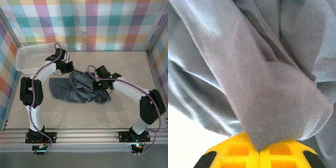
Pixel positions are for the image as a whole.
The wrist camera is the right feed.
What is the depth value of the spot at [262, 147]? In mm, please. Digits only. 66
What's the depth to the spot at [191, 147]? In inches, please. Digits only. 9.3
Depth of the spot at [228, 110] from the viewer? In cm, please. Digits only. 17.1
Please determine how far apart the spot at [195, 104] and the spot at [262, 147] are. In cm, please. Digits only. 16.1
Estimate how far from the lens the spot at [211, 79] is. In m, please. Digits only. 0.159
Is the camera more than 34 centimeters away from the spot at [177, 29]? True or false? False
